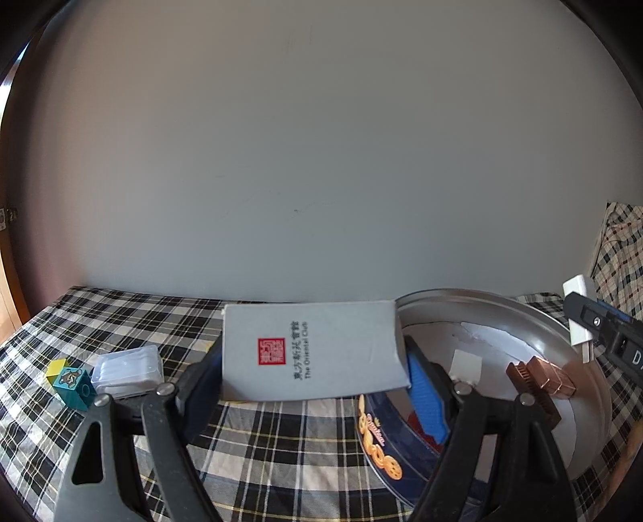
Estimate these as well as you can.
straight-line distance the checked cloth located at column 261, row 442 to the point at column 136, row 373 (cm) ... 13.5
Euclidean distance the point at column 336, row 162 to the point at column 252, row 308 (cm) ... 26.7
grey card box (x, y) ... column 342, row 337
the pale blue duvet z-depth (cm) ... not in view
